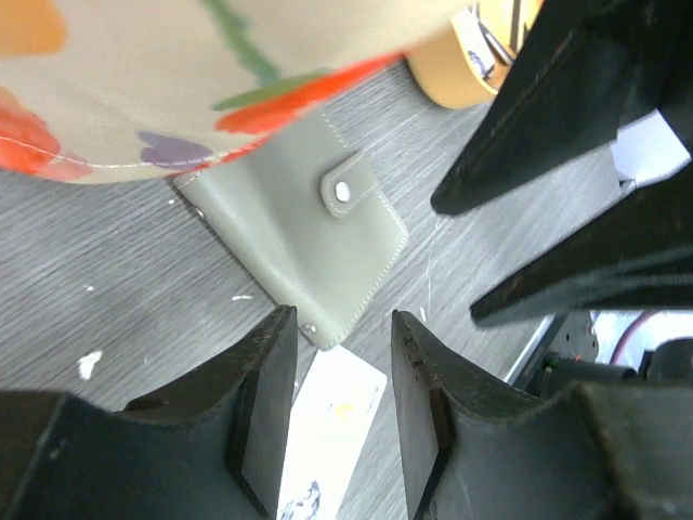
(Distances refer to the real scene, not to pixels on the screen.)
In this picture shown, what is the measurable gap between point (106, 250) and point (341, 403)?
0.137m

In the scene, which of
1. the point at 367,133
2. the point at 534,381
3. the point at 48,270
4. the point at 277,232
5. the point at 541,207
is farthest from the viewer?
the point at 541,207

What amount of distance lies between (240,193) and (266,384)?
11.8 cm

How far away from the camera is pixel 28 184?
15.8 cm

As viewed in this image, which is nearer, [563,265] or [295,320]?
[563,265]

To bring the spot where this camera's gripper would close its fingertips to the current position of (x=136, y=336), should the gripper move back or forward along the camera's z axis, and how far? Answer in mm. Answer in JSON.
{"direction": "forward", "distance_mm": 30}

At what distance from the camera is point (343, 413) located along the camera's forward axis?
246mm

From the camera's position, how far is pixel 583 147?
0.151 meters

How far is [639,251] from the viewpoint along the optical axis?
103 mm

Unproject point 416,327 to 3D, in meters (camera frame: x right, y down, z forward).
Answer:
(0.018, 0.018, 0.122)

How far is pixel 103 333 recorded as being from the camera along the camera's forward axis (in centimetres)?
17.2

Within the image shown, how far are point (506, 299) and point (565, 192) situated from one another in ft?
1.120

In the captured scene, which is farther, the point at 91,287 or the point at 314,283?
the point at 314,283

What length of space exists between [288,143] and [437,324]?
15.5 centimetres

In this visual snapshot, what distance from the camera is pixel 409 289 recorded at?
0.926ft

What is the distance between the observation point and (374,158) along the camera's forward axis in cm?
26.6

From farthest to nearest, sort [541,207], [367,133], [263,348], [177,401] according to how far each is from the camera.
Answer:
[541,207] > [367,133] > [263,348] > [177,401]

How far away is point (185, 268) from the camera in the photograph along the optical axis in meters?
0.193

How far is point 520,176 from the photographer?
15.6cm

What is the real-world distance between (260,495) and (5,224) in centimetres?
12.8

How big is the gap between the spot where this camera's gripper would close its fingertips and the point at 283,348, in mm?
36

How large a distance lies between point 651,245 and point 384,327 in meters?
0.178

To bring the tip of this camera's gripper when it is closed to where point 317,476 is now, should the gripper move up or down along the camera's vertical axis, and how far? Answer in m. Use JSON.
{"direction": "down", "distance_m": 0.090}

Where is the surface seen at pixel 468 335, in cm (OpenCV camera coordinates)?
(8.4, 5.2, 32.1)

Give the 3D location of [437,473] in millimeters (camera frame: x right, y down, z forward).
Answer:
(14, 32, 70)

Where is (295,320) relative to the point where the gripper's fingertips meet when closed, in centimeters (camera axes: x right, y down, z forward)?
(-1.5, 0.0, -0.5)

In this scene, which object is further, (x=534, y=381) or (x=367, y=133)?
(x=534, y=381)
